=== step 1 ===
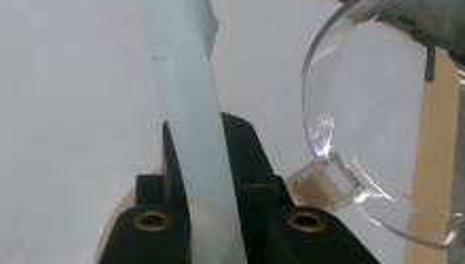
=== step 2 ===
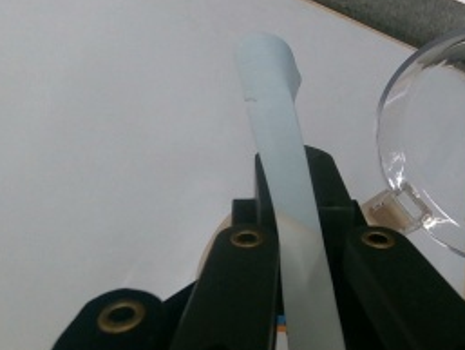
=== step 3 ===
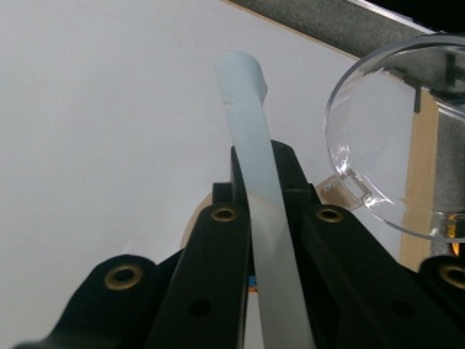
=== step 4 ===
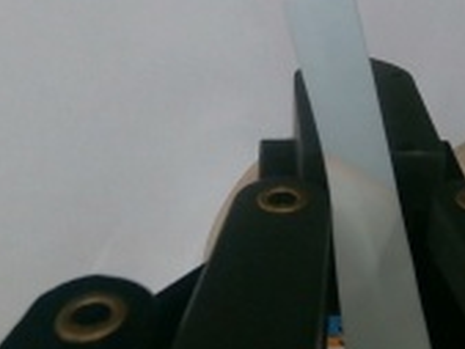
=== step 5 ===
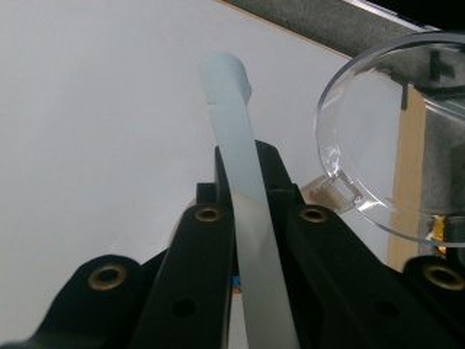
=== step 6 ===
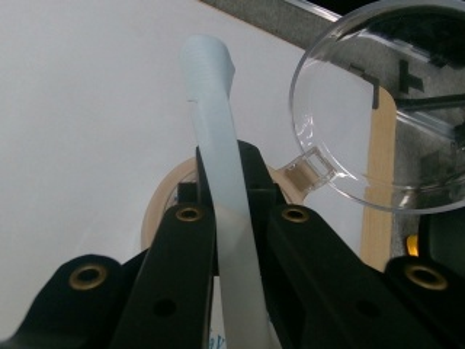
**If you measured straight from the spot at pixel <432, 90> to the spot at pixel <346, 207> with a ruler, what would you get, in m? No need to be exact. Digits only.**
1.30

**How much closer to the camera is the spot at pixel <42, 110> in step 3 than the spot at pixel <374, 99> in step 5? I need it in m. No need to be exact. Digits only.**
0.08

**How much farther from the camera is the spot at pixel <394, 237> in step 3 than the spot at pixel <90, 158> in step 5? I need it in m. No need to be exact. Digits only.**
0.04

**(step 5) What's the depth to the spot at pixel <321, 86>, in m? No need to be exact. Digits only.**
0.31

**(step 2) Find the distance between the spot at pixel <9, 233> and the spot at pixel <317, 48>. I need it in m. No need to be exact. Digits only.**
0.24

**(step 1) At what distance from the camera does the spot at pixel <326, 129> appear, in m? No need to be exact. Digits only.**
0.16

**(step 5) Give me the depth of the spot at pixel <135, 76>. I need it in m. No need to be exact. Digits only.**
0.26

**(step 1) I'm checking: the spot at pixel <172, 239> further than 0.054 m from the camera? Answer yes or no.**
Yes.

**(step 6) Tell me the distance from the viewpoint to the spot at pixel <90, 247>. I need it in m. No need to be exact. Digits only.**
0.20

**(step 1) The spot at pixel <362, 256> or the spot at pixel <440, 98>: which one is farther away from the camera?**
spot at pixel <440, 98>

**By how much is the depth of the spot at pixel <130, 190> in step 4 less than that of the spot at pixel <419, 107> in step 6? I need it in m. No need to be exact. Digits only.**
1.03

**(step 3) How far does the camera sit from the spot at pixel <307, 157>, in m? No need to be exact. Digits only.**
0.28

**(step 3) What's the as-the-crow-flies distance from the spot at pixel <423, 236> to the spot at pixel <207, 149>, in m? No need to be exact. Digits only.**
0.17

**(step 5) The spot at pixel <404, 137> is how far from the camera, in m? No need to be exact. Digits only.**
0.32

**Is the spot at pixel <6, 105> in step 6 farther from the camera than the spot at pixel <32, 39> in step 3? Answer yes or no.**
No.

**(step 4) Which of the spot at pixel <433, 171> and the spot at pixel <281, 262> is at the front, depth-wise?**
spot at pixel <281, 262>

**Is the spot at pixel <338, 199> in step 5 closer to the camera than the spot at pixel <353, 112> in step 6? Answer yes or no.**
Yes.

